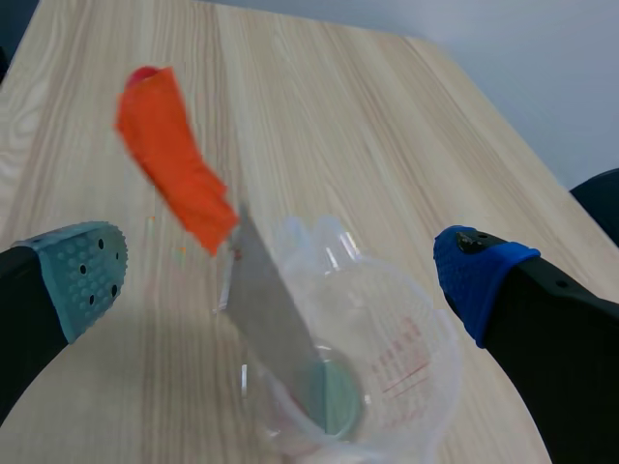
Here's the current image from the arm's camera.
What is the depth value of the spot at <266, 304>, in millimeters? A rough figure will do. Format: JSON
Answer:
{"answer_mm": 141}
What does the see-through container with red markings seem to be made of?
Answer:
Clear plastic
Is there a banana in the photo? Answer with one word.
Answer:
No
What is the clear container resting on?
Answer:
The clear container is resting on the light wood-grain table.
